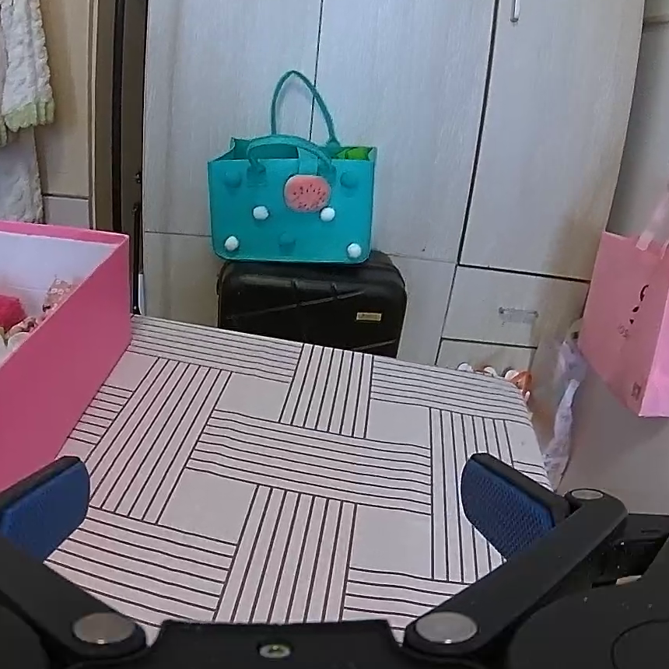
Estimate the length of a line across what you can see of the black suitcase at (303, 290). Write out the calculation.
Actual span ≈ 35.1 cm
Endpoints: (218, 276), (406, 307)
Span in pixels = √((406 − 218)² + (307 − 276)²) = 191 px
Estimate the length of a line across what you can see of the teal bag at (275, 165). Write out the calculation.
Actual span ≈ 29.1 cm
Endpoints: (208, 162), (374, 170)
Span in pixels = √((374 − 208)² + (170 − 162)²) = 166 px
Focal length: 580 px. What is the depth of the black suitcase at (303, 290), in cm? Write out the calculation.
Distance = focal length × actual span ÷ span in pixels = 580 × 35.1 ÷ 191 = 106.6 cm
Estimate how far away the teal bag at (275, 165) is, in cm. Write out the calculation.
Distance = focal length × actual span ÷ span in pixels = 580 × 29.1 ÷ 166 = 101.7 cm
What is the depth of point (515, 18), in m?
0.973
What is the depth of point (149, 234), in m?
1.258
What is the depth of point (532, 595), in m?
0.057
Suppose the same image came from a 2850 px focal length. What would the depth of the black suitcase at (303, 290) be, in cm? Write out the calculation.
Distance = focal length × actual span ÷ span in pixels = 2850 × 35.1 ÷ 191 = 523.7 cm
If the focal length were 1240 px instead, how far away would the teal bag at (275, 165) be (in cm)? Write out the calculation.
Distance = focal length × actual span ÷ span in pixels = 1240 × 29.1 ÷ 166 = 217.4 cm
